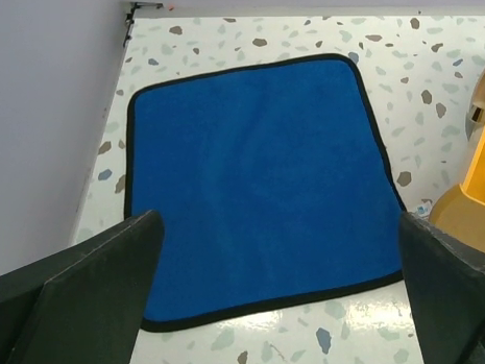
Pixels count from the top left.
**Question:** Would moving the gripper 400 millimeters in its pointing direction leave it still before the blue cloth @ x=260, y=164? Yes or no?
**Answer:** no

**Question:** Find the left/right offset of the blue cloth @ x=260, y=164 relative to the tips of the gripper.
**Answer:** 3 centimeters to the left

